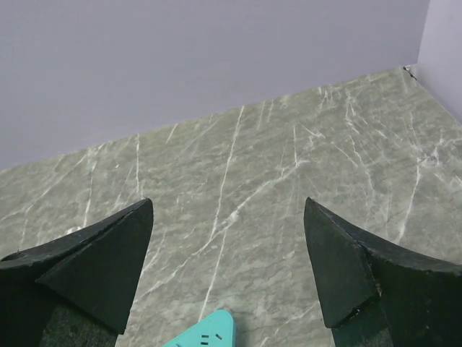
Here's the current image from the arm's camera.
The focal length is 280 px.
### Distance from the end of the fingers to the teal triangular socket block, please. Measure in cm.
21.0 cm.

